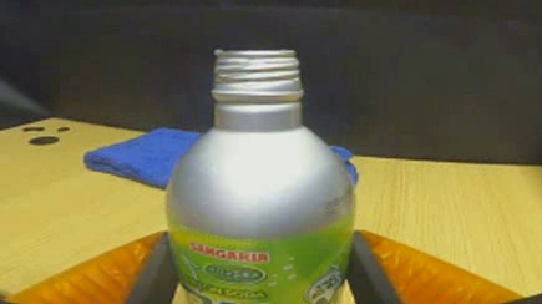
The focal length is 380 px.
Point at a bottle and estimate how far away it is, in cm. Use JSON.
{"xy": [262, 186], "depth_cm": 10.7}
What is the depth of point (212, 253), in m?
0.108
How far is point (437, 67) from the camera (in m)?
0.417
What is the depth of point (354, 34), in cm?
43.3
